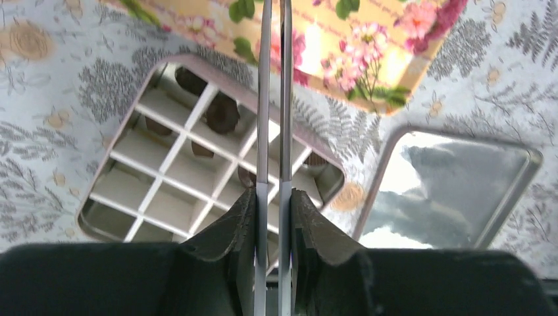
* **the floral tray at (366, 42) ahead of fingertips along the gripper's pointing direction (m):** 0.160
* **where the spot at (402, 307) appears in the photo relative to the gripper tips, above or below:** below
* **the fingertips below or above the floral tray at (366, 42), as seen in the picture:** below
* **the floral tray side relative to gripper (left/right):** right
